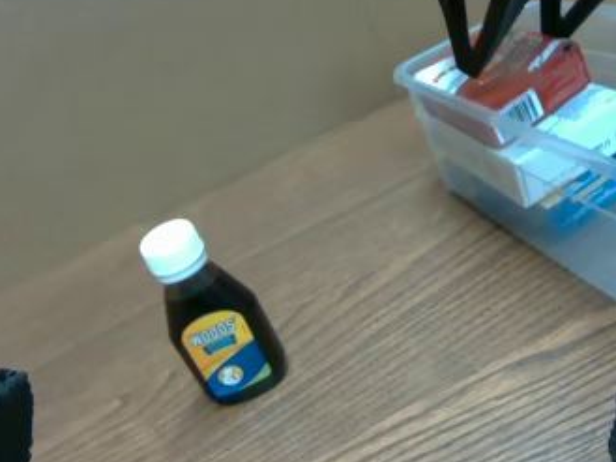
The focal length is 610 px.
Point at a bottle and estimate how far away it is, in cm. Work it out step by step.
Position in the image: (225, 339)
Edges: (169, 333), (247, 288)
Size in pixels = √((247 − 169)² + (333 − 288)²) = 90 px
Real size ≈ 4.8 cm
Depth = focal length × real size ÷ size in pixels = 610 × 4.8 ÷ 90 = 32.5 cm
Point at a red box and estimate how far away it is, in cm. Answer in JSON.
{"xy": [532, 77], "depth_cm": 33.9}
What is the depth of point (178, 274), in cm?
30.9
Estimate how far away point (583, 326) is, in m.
0.308
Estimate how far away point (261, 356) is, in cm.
34.0
